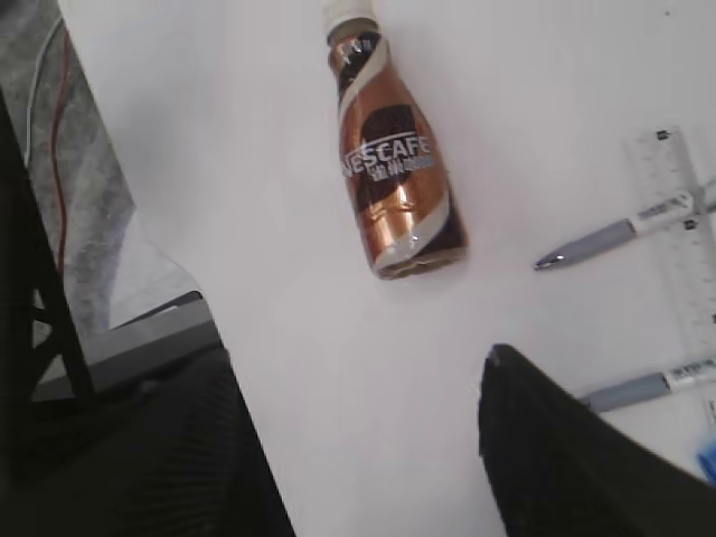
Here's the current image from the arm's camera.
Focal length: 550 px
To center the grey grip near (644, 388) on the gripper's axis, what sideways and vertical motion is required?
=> 15.6 centimeters right, 11.7 centimeters down.
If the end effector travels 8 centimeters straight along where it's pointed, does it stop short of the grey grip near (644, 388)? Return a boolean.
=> True
